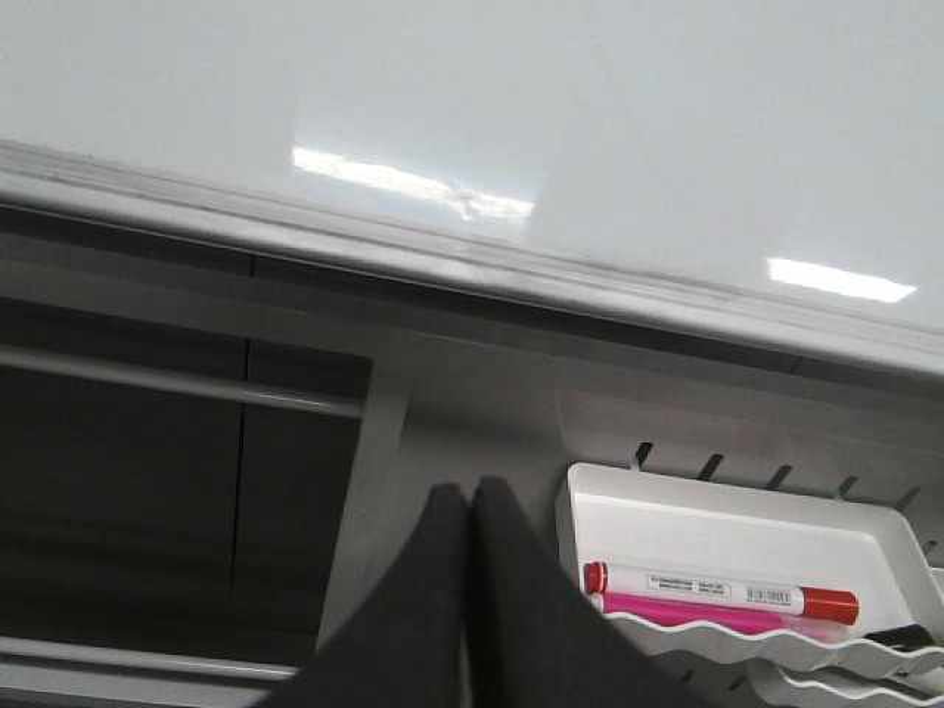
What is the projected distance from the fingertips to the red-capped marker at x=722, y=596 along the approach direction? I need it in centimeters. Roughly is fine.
About 20 cm.
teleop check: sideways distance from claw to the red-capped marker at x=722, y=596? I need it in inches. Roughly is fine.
Right by 5 in.
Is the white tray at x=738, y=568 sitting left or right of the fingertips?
Right.
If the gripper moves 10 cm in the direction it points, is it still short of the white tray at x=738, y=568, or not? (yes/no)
Yes.
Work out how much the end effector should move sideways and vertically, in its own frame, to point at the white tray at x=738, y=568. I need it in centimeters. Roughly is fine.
Right by 14 cm; down by 18 cm.
